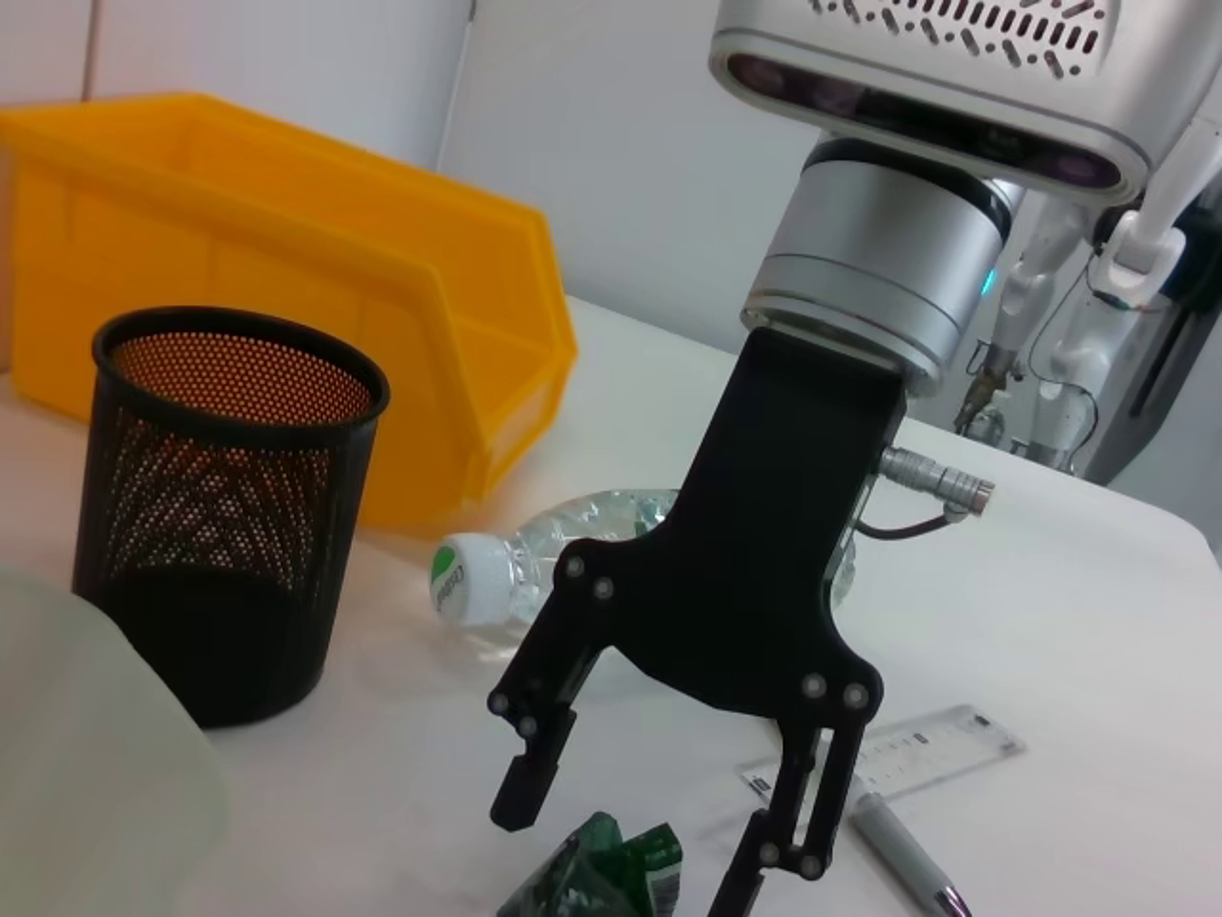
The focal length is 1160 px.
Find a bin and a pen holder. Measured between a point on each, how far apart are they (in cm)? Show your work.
Bin: pixel (289, 251), depth ≈ 42.9 cm
Pen holder: pixel (220, 514), depth ≈ 32.0 cm
Gap across the image ≈ 9.3 cm
Depth gap = 42.9 - 32.0 = 10.9 cm
Distance = sqrt(gap across the image^2 + depth gap^2) = sqrt(9.3^2 + 10.9^2) = 14.3 cm
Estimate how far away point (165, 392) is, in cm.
36.5
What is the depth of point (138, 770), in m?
0.26
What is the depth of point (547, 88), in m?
0.85
